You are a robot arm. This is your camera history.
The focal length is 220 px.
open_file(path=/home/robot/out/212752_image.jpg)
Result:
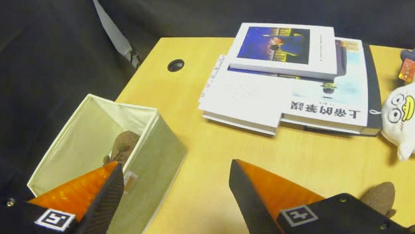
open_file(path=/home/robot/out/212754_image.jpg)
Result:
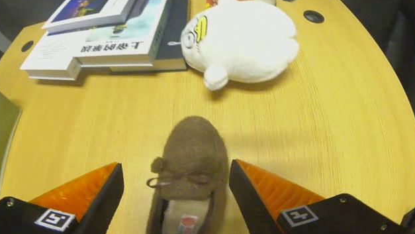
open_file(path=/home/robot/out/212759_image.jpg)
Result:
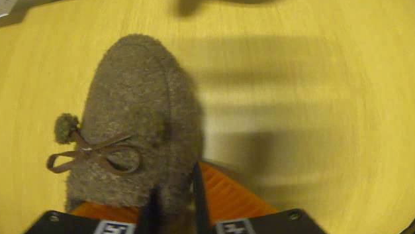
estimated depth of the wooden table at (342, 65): 18 cm
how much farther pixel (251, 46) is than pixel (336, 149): 3 cm
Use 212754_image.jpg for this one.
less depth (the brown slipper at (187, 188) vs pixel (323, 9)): The brown slipper at (187, 188)
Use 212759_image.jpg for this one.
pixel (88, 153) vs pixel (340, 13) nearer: Pixel (88, 153)
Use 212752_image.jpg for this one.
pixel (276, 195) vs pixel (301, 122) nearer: Pixel (276, 195)
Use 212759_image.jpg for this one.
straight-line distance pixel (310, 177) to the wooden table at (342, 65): 12 cm
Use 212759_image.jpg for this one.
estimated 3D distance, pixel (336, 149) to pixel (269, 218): 12 cm
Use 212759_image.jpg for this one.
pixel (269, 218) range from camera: 8 cm
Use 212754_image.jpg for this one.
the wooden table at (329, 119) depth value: 32 cm
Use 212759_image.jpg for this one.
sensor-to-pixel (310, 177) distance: 16 cm
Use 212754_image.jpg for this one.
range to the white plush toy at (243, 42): 29 cm
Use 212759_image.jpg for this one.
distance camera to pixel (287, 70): 18 cm
